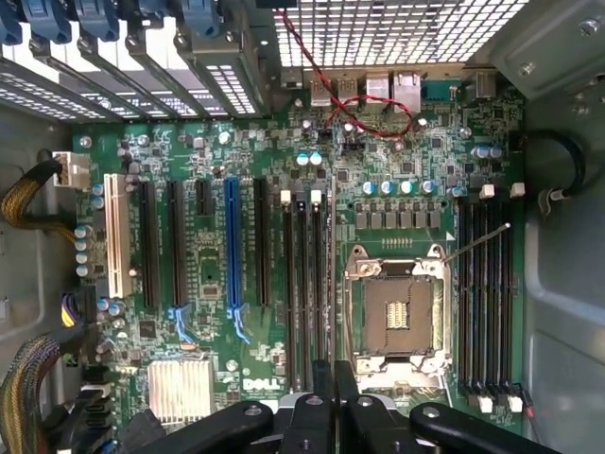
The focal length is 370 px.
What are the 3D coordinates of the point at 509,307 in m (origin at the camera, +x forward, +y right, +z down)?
(0.264, 0.148, 0.055)

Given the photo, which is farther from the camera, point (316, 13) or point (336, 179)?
point (336, 179)

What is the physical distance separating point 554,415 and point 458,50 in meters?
0.24

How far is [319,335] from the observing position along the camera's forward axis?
0.27 m

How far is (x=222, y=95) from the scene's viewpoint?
0.21m

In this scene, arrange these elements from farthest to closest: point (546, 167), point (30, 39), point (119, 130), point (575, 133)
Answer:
1. point (119, 130)
2. point (546, 167)
3. point (575, 133)
4. point (30, 39)

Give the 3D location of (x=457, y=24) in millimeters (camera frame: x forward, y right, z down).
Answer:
(176, 74, -99)

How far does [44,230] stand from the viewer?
245 millimetres

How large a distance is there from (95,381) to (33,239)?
0.11m

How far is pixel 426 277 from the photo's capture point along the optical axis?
267 millimetres

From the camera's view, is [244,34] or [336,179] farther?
[336,179]

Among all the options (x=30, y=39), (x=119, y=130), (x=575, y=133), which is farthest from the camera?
(x=119, y=130)

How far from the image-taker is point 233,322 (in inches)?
10.69

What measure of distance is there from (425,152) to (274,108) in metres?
0.11

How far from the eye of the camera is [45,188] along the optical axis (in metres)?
0.25

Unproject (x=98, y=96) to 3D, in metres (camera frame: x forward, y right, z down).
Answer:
(0.210, -0.116, -0.077)

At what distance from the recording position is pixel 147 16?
0.15m

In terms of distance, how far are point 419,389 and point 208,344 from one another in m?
0.16

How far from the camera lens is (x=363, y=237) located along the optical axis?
268 millimetres

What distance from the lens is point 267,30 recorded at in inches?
7.04

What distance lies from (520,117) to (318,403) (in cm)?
25.6

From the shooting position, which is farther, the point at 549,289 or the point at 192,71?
the point at 549,289

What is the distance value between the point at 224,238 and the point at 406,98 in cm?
15.5
